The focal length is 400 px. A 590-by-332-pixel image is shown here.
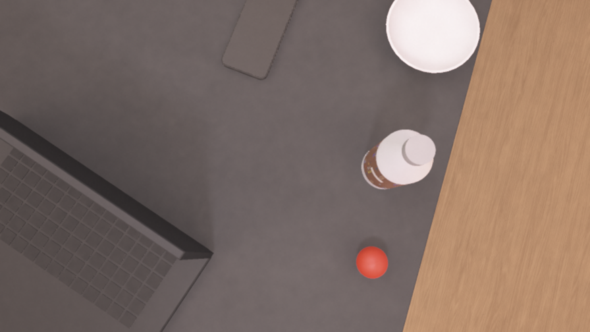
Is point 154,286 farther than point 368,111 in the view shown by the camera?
No

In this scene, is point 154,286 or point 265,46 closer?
point 154,286

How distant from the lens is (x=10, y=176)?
1.743 ft

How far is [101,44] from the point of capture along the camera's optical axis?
568 mm

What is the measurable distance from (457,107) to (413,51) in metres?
0.100

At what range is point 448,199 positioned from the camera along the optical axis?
137.0 cm

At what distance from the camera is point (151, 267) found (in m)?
0.521

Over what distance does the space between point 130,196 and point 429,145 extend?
0.385m

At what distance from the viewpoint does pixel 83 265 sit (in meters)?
0.520

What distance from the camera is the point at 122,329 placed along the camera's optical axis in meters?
0.512

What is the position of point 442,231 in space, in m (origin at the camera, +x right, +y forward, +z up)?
(0.496, 1.358, -0.220)

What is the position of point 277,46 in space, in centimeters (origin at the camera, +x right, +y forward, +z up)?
(-2.4, 56.3, 16.6)

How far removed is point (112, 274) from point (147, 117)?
211mm

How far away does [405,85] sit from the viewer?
0.568 meters

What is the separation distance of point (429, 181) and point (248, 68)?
293 millimetres

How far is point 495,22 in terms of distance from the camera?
1447 millimetres
